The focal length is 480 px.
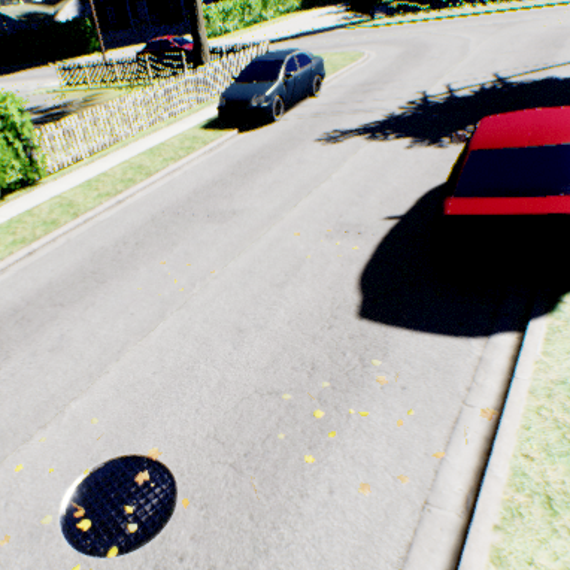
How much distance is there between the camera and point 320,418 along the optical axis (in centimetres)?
503

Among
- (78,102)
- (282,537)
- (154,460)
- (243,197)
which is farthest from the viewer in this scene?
(78,102)

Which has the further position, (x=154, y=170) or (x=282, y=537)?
(x=154, y=170)

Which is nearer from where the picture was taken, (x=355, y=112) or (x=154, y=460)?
(x=154, y=460)

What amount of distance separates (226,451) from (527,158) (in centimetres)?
508

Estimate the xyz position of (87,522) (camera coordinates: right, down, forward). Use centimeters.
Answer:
(-183, 221, 395)

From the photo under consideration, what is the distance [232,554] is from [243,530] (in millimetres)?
240

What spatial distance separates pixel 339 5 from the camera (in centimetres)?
5608

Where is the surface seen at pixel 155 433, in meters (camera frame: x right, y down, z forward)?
(-1.42, 1.63, 4.91)

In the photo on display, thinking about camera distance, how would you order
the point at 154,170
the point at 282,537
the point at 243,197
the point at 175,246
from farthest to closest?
1. the point at 154,170
2. the point at 243,197
3. the point at 175,246
4. the point at 282,537

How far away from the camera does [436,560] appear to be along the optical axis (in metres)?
3.68

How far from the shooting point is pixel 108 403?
5360 mm

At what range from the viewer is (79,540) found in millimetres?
3800

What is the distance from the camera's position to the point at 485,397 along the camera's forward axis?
205 inches

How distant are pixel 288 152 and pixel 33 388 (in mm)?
9567

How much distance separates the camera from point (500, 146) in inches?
272

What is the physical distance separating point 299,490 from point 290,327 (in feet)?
8.51

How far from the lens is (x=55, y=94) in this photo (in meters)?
29.5

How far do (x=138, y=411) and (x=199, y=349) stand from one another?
49.6 inches

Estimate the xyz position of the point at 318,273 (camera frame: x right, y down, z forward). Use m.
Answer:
(0.47, -0.13, 7.70)

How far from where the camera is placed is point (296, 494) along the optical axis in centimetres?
421

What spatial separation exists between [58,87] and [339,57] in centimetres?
1870

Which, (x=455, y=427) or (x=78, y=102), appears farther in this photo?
(x=78, y=102)
